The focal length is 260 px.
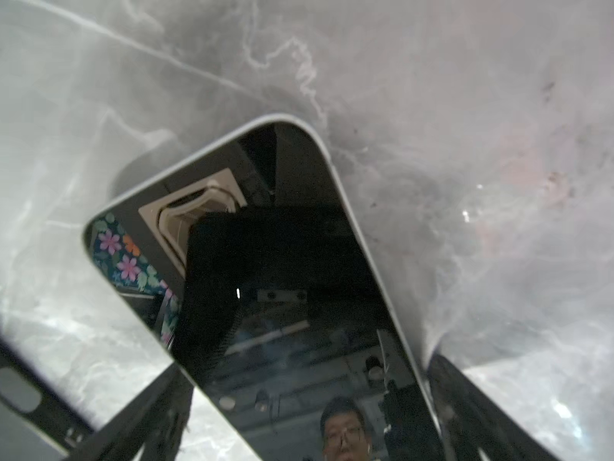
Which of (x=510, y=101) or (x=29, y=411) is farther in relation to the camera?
(x=29, y=411)

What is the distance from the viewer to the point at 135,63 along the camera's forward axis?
6.2 cm

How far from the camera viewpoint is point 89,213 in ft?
0.25

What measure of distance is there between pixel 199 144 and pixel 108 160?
27 millimetres

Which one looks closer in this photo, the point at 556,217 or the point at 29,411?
the point at 556,217

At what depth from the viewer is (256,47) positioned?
6.0 cm

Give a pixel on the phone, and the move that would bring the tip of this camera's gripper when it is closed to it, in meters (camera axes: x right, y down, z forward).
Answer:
[282,279], offset (-0.007, -0.033, -0.014)

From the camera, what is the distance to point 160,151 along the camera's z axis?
0.229 ft

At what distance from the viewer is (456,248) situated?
7.9cm

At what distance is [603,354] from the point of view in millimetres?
93

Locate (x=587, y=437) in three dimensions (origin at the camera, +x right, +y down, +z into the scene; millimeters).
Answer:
(118, 82, 109)

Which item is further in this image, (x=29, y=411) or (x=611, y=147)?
(x=29, y=411)

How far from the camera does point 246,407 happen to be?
9.8 cm

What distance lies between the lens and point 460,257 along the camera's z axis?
0.08m

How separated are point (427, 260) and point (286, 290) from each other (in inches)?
1.77

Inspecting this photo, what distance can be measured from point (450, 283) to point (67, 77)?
0.393ft

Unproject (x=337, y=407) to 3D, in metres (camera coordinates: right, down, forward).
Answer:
(0.011, 0.061, 0.096)
